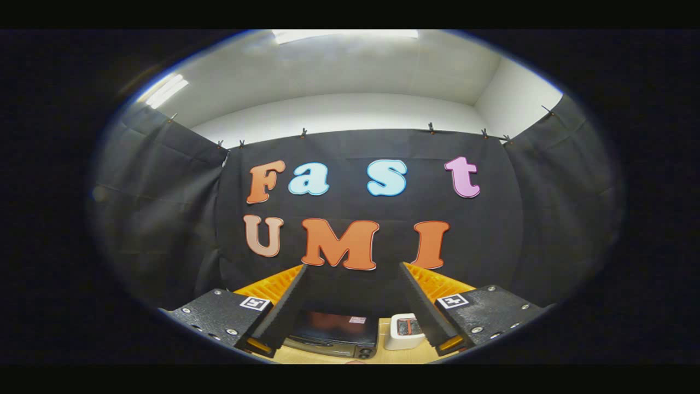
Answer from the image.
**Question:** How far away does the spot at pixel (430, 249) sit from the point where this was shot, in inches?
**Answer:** That's 30.6 inches.

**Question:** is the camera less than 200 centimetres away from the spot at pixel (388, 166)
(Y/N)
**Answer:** Y

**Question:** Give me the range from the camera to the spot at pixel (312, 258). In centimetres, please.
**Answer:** Depth: 82.3 centimetres.

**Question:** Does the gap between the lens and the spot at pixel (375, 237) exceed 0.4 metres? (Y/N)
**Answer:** Y

